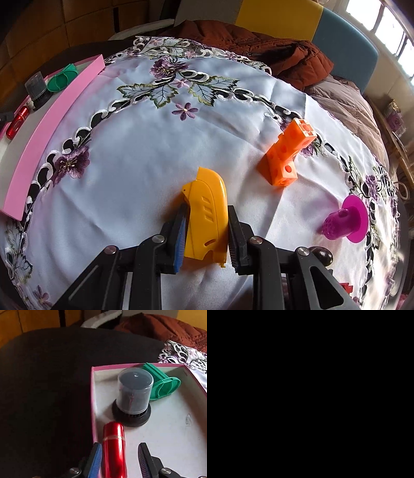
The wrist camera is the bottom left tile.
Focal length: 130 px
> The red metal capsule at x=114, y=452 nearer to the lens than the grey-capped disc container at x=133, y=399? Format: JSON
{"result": true}
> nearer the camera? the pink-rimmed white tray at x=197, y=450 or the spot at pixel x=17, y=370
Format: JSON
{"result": "pink-rimmed white tray at x=197, y=450"}
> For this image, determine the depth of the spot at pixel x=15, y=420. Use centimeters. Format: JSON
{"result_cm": 19.3}
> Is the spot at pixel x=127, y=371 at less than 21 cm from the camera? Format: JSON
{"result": true}
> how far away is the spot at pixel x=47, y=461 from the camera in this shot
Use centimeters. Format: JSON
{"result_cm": 14.6}
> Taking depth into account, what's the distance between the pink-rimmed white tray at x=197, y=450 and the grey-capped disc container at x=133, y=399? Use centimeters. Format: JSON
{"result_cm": 12.0}
